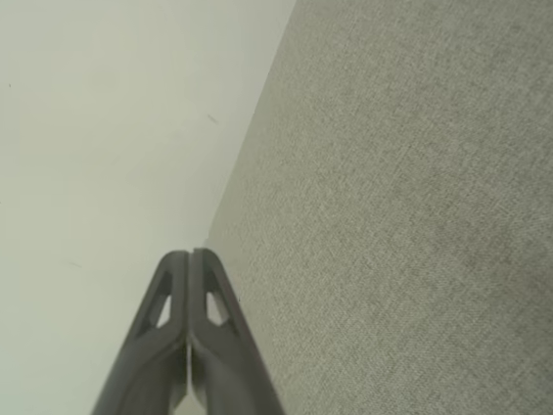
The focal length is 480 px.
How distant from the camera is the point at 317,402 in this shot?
0.786 feet

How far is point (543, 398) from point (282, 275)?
0.183 metres

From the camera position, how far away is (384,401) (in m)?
0.200

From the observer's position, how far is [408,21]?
0.264 m

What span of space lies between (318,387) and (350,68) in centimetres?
18.7

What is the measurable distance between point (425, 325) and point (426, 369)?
0.056 feet

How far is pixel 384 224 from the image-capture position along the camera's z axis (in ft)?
0.766

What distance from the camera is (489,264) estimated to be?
0.577 feet

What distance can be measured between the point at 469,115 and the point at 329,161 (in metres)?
0.104

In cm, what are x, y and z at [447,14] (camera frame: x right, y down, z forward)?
(7.6, -8.7, 23.6)

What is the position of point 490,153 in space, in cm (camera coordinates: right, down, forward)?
(7.8, -1.9, 18.9)

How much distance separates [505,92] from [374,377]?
124 mm

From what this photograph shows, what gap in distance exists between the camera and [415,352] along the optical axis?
0.194m

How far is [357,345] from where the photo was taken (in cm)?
22.5

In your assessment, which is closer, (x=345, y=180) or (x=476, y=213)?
(x=476, y=213)

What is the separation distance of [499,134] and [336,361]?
12.4cm

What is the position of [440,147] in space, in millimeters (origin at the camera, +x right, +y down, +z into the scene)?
(68, -25, 214)

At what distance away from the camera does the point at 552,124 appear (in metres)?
0.170

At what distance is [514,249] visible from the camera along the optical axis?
0.170 meters
